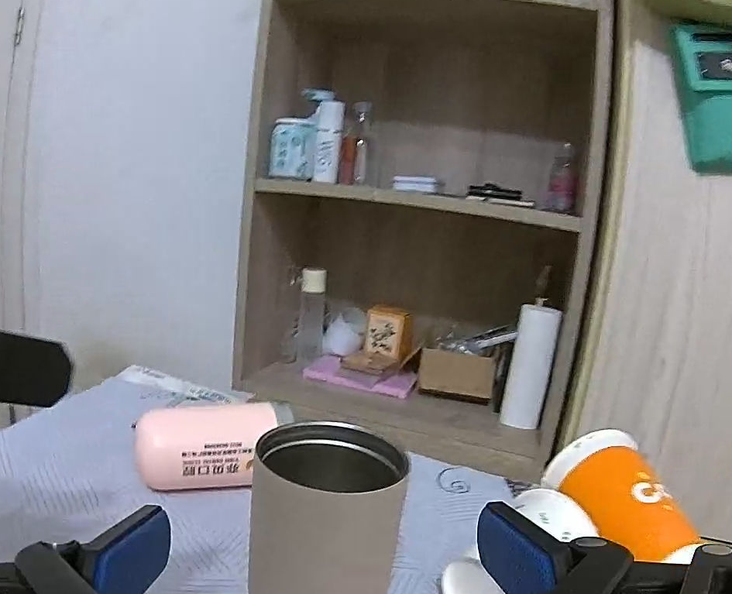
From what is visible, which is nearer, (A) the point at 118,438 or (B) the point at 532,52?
(A) the point at 118,438

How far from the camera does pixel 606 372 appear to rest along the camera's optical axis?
65.4 centimetres

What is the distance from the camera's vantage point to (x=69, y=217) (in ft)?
4.430

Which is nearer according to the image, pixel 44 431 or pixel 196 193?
pixel 44 431

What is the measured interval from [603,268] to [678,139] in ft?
0.605

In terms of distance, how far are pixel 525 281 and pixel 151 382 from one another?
28.96 inches

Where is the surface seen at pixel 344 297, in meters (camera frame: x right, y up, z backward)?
(-0.041, -0.001, -1.088)

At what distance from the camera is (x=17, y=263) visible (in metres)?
1.343

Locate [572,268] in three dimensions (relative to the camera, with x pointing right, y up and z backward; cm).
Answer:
(28.2, 4.5, -75.9)

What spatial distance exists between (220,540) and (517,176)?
818mm

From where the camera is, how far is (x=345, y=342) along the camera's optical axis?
3.292 ft

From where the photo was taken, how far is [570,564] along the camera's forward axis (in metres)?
0.092

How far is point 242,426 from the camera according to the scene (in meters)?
0.396

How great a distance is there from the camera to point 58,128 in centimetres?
132.4

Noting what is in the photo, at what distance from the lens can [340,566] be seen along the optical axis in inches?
9.61

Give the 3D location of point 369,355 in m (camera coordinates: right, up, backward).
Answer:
(0.005, -0.098, -0.962)

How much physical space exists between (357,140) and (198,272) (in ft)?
1.894

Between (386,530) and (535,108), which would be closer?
(386,530)

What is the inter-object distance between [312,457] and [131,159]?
1.206 meters

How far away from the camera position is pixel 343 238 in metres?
1.073

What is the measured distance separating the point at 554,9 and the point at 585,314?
1.361 feet

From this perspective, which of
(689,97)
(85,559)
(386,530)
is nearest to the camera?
(85,559)

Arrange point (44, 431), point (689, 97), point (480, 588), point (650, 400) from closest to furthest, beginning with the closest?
point (480, 588)
point (44, 431)
point (689, 97)
point (650, 400)
